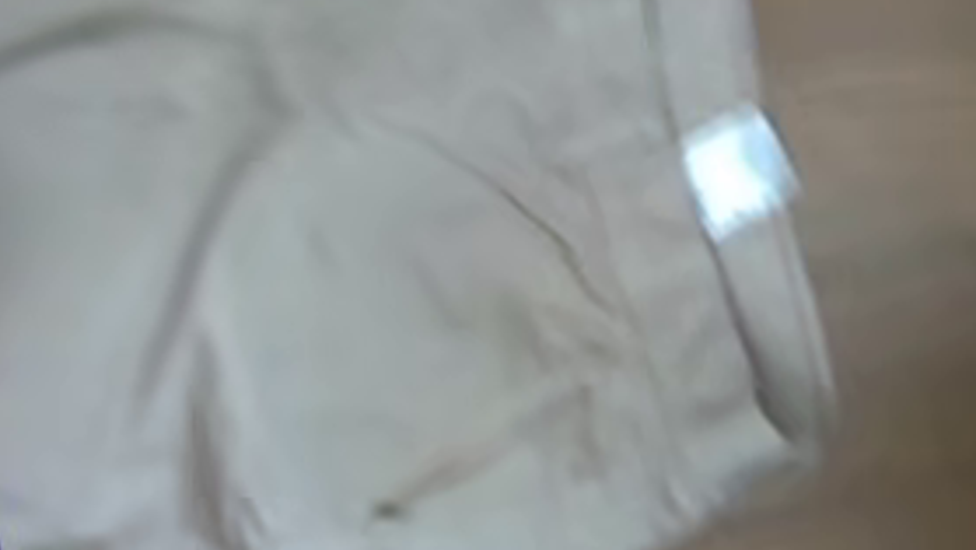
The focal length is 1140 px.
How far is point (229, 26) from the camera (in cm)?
55.6
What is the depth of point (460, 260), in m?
0.506
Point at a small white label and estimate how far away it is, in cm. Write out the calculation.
Pixel: (732, 152)
Opposite edges: (711, 121), (759, 218)
Span in the image = √((759 − 711)² + (218 − 121)²) = 108 px
Actual span ≈ 4.5 cm
Depth = focal length × actual span ÷ span in the image = 1140 × 4.5 ÷ 108 = 47.5 cm
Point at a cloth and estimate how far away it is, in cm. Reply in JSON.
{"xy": [236, 12], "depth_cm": 55.6}
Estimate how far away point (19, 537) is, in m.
0.544
